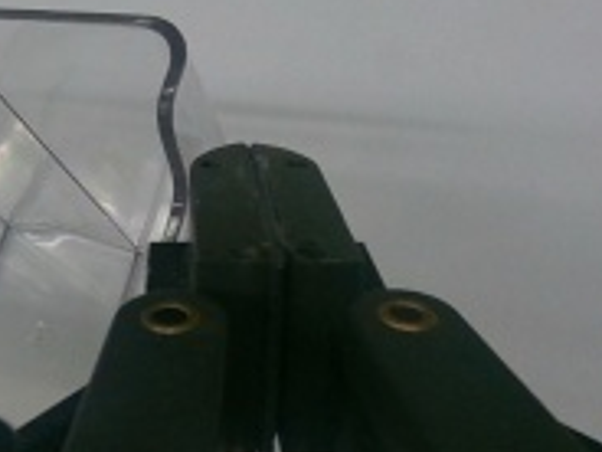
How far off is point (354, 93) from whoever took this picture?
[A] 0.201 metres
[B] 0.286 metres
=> A
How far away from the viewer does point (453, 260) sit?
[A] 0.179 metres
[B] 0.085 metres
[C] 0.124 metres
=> A
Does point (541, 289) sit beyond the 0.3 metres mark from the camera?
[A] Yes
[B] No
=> B
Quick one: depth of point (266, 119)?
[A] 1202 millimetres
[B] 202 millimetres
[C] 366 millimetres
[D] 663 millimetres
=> B
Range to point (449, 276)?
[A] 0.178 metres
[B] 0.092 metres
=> A
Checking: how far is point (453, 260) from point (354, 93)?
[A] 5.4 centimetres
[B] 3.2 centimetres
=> A
